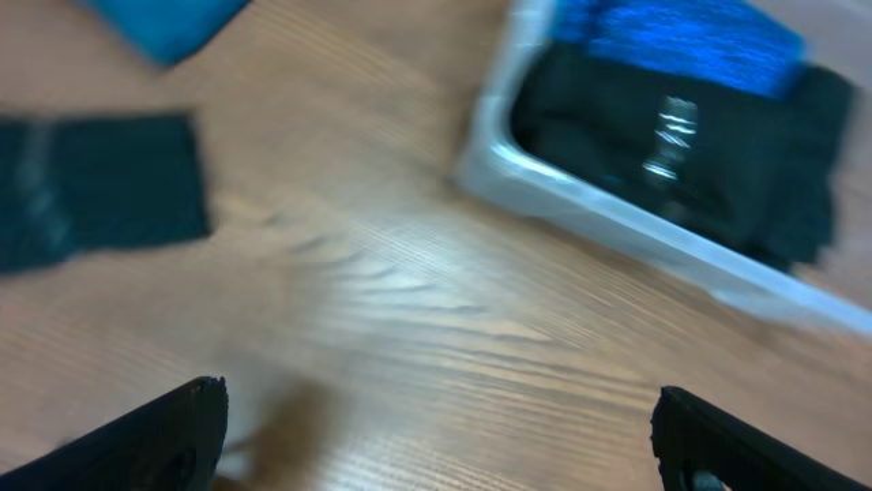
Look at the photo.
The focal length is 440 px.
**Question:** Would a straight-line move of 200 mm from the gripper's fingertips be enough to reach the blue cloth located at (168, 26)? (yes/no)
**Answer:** no

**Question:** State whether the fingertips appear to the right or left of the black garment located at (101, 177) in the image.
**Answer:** right

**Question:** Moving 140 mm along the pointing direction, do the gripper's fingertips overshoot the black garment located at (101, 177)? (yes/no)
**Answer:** no

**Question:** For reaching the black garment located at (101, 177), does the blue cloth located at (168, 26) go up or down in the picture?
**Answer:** down

